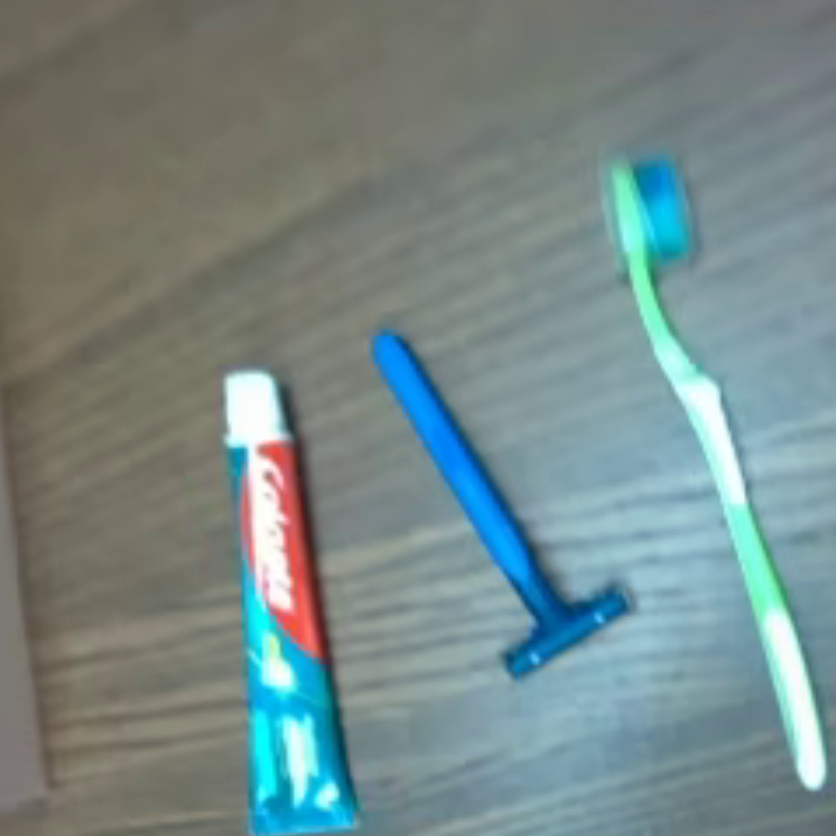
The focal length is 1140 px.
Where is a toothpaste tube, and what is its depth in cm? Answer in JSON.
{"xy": [302, 792], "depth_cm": 35.5}
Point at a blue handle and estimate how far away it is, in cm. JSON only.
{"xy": [397, 358], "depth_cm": 35.7}
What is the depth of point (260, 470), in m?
0.36
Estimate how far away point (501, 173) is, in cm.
36.1
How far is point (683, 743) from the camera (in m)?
0.33
